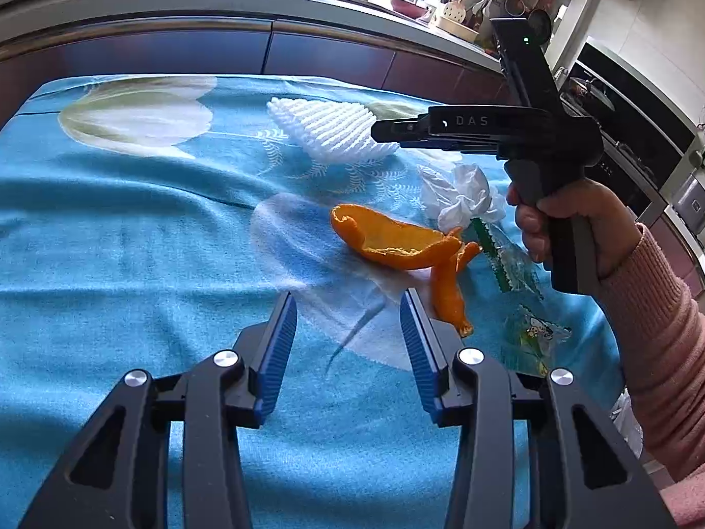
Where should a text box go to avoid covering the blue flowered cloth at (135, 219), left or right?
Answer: Right.
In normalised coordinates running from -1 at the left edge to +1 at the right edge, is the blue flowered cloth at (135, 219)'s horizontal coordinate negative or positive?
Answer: Negative.
